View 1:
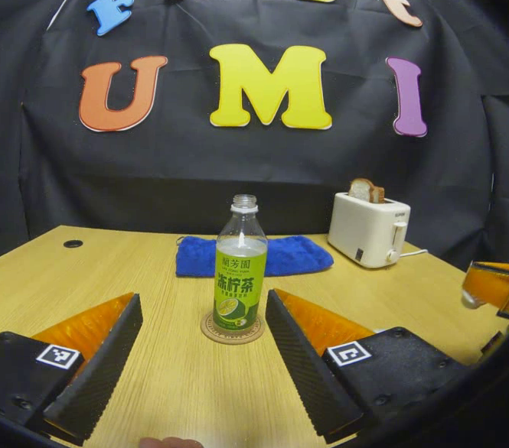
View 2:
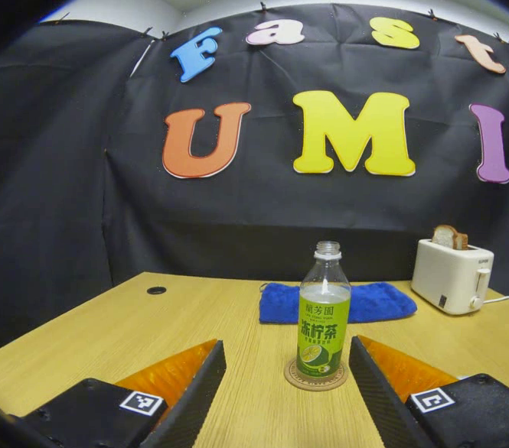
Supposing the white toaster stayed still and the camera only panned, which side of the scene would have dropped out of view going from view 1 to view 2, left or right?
right
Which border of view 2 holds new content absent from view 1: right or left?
left
